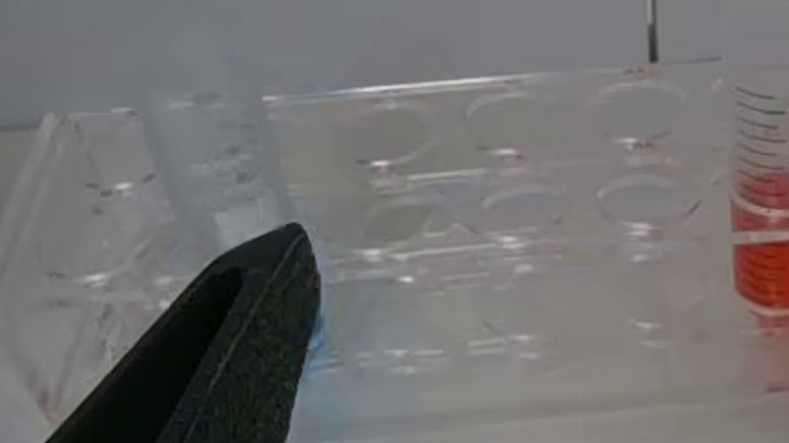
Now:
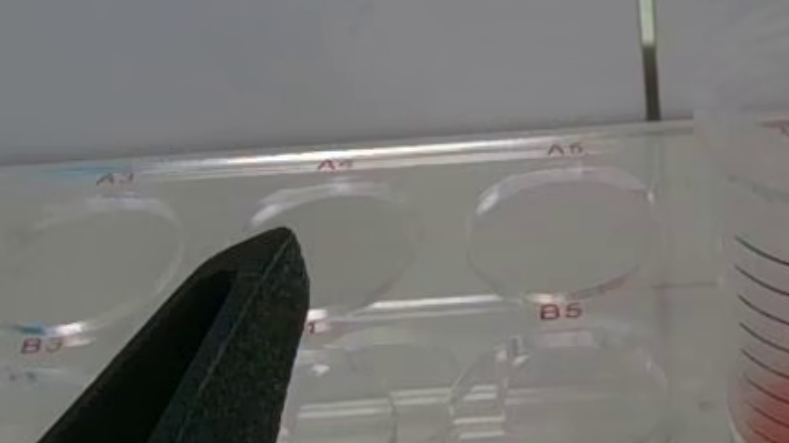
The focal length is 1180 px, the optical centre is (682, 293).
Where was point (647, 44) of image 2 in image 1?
[650, 23]
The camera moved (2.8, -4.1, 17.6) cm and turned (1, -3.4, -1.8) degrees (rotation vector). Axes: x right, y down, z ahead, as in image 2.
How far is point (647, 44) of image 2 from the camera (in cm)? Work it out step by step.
Same point in image 1: (650, 23)
Lens distortion: small
Corrected for the turn = (650, 23) rotated by (-1, 3.4, 1.8) degrees = (728, 45)
Shift in x = 728 - 647 = 81 px
Pixels from centre = 728 - 682 = 46 px
Depth = (focal length * move right - pixels from centre * move ahead) / shift = (1180 * 2.8 - 46 * 17.6) / 81 = (3304 - 809.6) / 81 = 2494.4 / 81 = 30.8 cm
